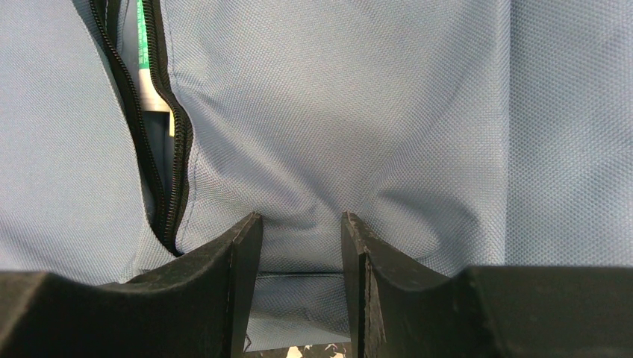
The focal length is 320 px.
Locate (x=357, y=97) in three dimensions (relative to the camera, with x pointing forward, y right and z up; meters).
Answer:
(0.141, 0.018, 0.037)

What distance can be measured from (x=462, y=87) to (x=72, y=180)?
0.202 meters

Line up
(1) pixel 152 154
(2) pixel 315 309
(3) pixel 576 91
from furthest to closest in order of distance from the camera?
(1) pixel 152 154
(2) pixel 315 309
(3) pixel 576 91

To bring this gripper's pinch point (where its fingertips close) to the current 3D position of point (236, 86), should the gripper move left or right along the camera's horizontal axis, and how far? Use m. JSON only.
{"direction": "left", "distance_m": 0.029}

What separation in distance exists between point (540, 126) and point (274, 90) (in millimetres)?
111

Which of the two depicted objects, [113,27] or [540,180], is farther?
[113,27]

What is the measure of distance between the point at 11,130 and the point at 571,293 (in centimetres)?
24.7

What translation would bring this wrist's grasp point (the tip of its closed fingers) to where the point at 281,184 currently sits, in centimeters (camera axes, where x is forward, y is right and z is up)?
(0.0, -0.9, 1.7)

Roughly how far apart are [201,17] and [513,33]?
13.8 cm

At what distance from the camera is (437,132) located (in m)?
0.136

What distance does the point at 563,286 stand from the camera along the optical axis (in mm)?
33

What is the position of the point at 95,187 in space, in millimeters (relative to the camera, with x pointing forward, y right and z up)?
(172, -119, -3)

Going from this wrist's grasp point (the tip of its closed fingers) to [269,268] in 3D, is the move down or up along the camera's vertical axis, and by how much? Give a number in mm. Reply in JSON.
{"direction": "down", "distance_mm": 24}

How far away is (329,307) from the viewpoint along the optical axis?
5.82 inches

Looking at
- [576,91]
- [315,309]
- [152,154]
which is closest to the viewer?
[576,91]

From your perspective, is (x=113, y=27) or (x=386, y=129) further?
(x=113, y=27)

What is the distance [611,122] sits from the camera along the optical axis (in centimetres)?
11.6

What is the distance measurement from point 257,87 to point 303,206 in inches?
2.28

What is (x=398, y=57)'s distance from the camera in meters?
0.138

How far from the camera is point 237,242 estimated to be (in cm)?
10.3

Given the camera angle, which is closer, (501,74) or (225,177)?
(501,74)

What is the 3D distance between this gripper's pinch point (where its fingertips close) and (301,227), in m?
0.005

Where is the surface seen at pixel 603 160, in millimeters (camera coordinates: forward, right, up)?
(118, 106, 8)

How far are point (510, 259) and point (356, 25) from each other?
0.119 m

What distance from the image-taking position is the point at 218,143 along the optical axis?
152 millimetres

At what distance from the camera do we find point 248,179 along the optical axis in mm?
151

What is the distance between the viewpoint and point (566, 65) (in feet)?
0.400
